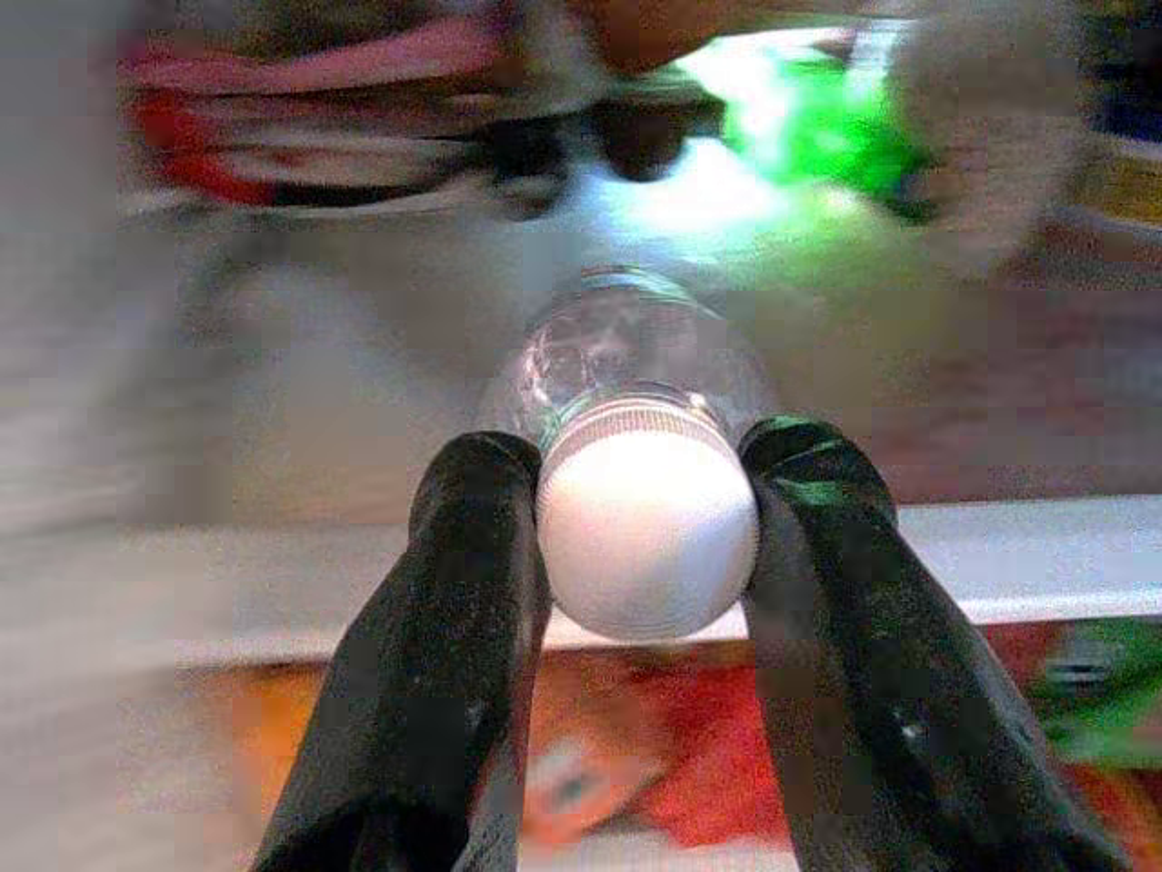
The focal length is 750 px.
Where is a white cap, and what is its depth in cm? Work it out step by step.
Pixel: (647, 516)
Edges: (648, 398), (648, 640)
Size in pixels = 640 - 398 = 242 px
Physical size: about 2.9 cm
Depth = focal length * physical size / size in pixels = 750 * 2.9 / 242 = 9.0 cm
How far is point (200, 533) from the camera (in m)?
0.191
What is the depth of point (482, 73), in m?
0.324
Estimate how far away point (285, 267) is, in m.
0.322
